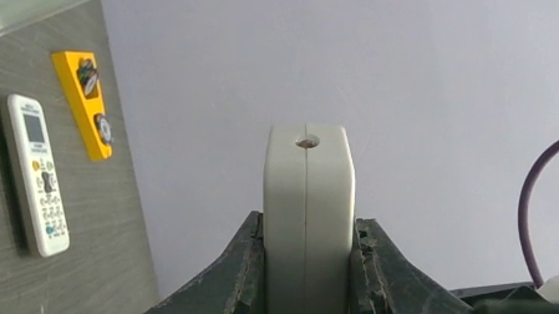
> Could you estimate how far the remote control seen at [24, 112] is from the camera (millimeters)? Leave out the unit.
432
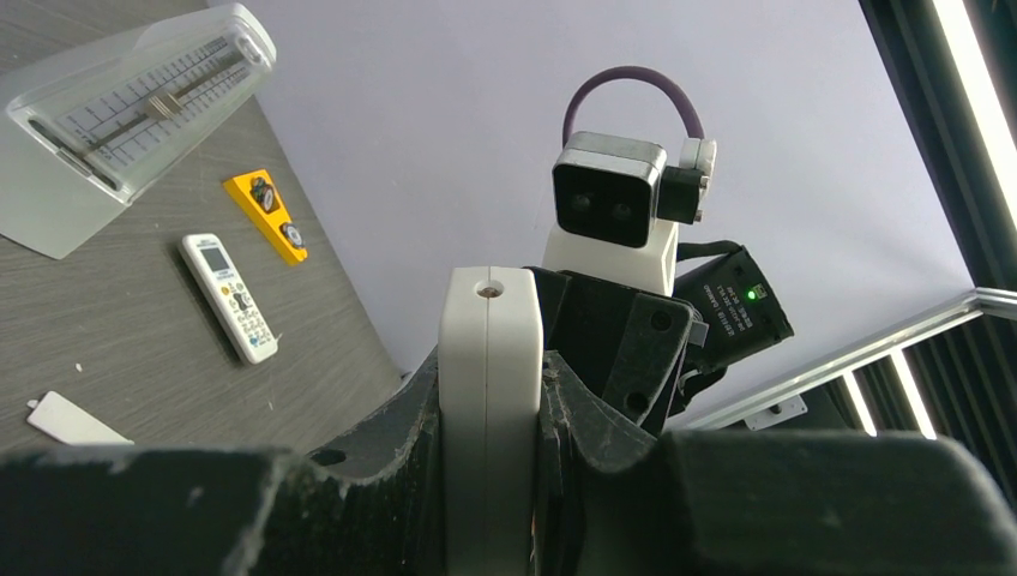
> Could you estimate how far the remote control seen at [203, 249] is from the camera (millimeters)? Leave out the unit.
474
